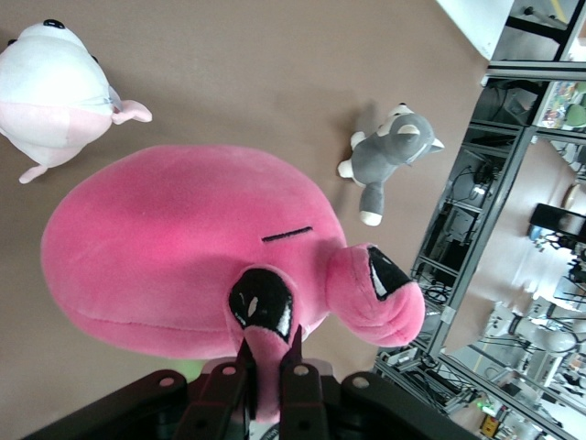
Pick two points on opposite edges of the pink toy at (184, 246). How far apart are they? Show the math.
Real size ≈ 17.7 cm
Endpoints: (72, 189), (379, 345)
Apparent size = sqrt((379 - 72)^2 + (345 - 189)^2) = 344 px
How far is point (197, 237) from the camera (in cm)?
17.0
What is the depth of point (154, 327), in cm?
16.5
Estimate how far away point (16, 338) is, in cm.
50.6
